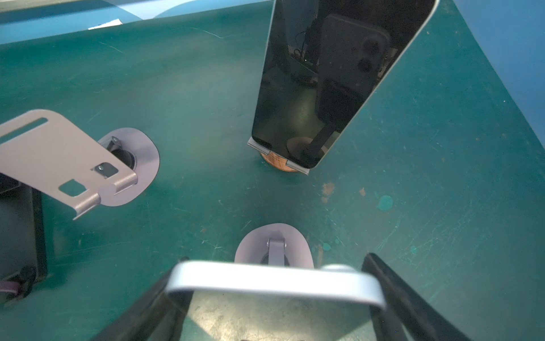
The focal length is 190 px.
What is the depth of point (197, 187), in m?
0.220
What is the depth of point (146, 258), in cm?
20.0
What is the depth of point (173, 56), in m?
0.262
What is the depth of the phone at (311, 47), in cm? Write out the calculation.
Real span ≈ 7.0 cm
Edges: (272, 17), (371, 93)
Apparent span = sqrt((371 - 272)^2 + (93 - 17)^2) = 125 px
Distance from the camera = focal length * real span / apparent span = 190 * 7.0 / 125 = 10.6 cm
